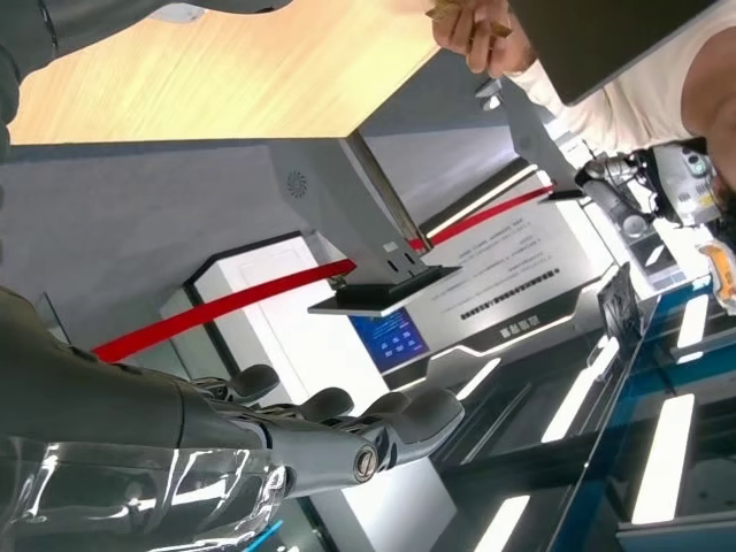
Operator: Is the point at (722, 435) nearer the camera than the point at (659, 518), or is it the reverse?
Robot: the point at (659, 518)
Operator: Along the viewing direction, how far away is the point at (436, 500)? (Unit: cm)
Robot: about 376 centimeters
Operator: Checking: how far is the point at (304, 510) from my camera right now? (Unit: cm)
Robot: about 377 centimeters
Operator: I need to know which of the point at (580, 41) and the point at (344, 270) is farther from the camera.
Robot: the point at (344, 270)
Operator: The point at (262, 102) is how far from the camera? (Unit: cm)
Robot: about 60 centimeters
